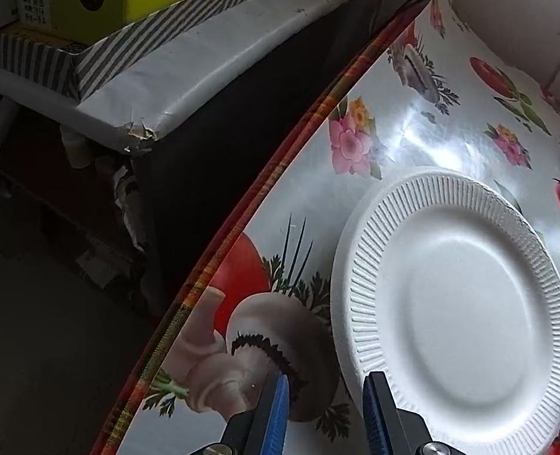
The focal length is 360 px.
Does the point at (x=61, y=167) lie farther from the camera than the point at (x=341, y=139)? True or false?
True
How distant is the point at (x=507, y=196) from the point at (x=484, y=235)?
70 millimetres
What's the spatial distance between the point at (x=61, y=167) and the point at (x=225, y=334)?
474 millimetres
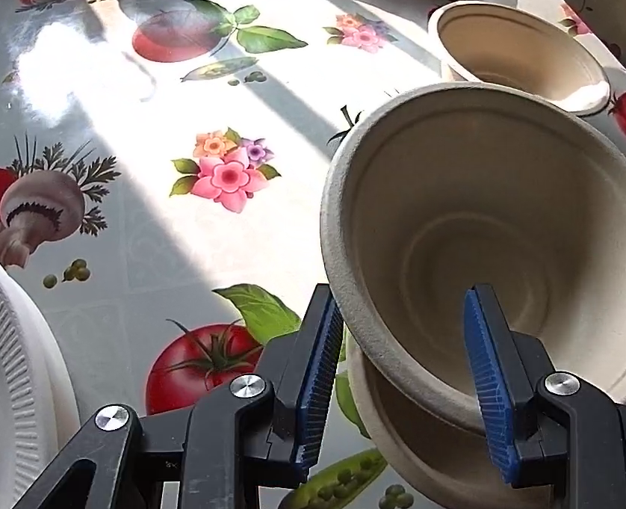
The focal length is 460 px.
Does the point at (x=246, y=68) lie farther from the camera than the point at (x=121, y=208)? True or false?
True
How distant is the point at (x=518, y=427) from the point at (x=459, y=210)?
118 millimetres
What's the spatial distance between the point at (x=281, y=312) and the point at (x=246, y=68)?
174 millimetres
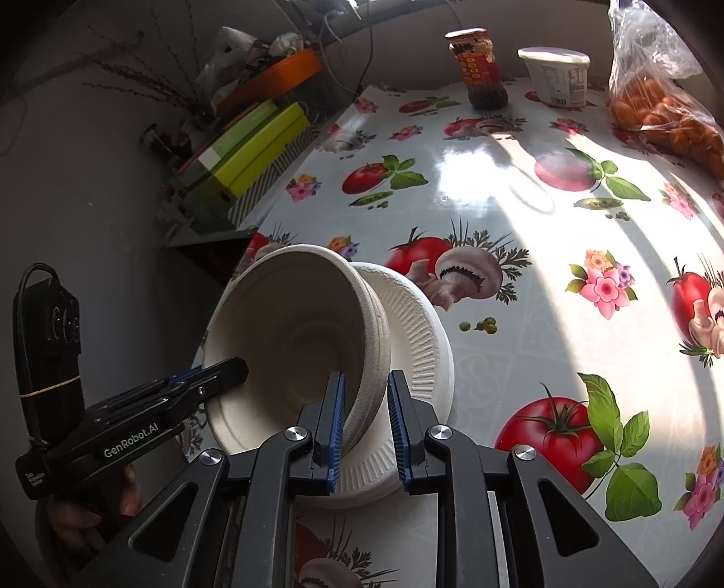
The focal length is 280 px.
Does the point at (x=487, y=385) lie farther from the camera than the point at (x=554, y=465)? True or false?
True
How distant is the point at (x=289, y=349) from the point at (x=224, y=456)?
129 millimetres
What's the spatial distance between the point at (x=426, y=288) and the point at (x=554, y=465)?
156 millimetres
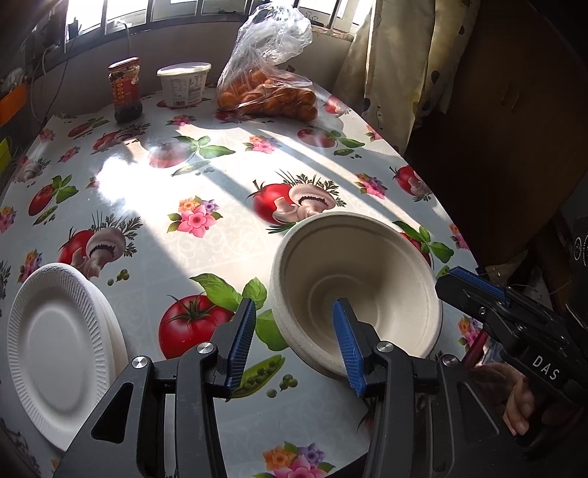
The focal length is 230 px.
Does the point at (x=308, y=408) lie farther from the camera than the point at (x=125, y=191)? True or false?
False
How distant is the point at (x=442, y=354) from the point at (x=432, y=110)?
1003 millimetres
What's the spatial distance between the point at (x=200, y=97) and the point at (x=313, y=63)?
429 millimetres
